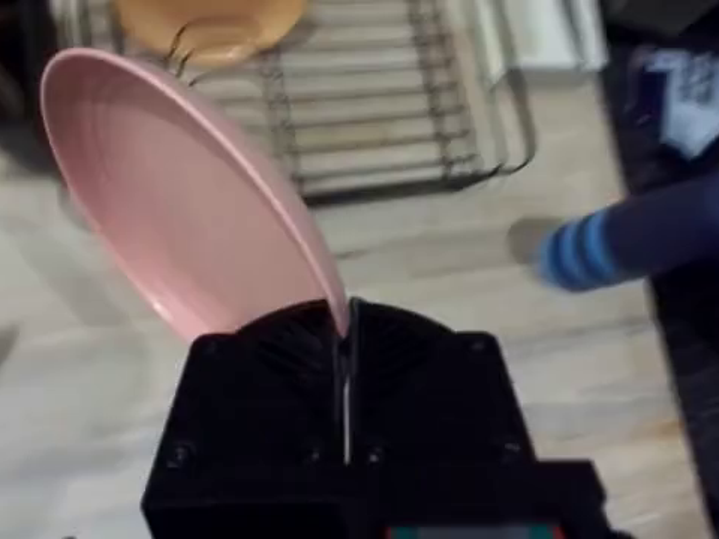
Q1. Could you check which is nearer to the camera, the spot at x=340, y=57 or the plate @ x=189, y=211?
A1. The plate @ x=189, y=211.

